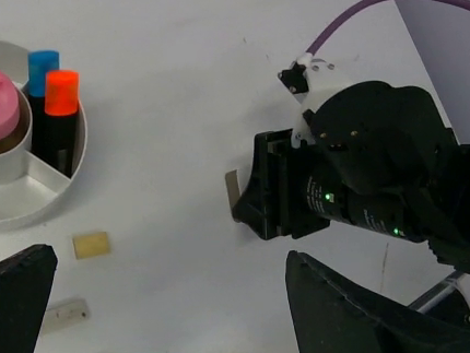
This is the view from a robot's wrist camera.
In the real scene, the tan eraser at (93, 244) and the marker at (61, 104) are separated by 14.3 cm, point to point.
Seen from the camera, of the orange cap at (61, 82) and the tan eraser at (93, 244) the further one is the tan eraser.
The estimate for the length of the orange cap at (61, 82) is 3.5 cm.
A grasp on the orange cap at (61, 82) requires a jaw opening of about 2.4 cm.
